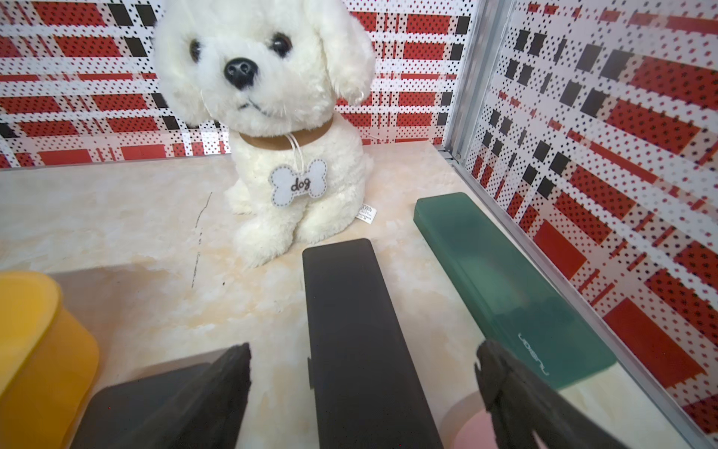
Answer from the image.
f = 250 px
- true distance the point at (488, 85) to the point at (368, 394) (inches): 18.3
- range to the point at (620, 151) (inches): 10.0
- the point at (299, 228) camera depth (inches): 10.5
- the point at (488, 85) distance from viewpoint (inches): 16.7
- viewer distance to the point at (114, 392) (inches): 5.9
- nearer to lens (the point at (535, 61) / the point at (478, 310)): point at (478, 310)
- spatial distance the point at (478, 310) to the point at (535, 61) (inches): 12.8
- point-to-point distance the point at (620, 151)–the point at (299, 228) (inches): 13.2
